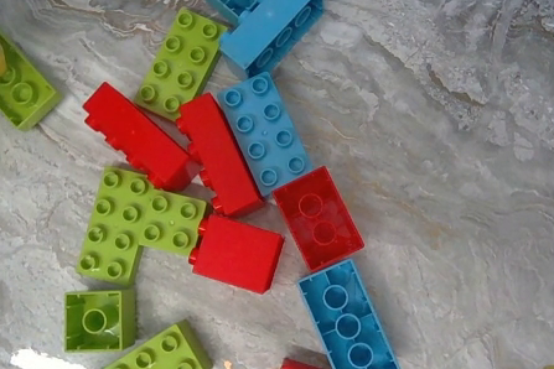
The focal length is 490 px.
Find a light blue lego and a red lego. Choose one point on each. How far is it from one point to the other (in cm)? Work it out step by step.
Light blue lego: pixel (362, 358), depth ≈ 25.2 cm
Red lego: pixel (326, 235), depth ≈ 25.5 cm
Gap across the image ≈ 6.7 cm
Depth gap = 25.5 − 25.2 = 0.3 cm
Straight-line distance = √(gap across the image² + depth gap²) = √(6.7² + 0.3²) = 6.7 cm
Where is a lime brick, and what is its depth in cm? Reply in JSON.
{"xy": [170, 362], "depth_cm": 25.5}
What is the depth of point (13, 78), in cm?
27.7
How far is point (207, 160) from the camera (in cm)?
25.1
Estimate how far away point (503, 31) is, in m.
0.281
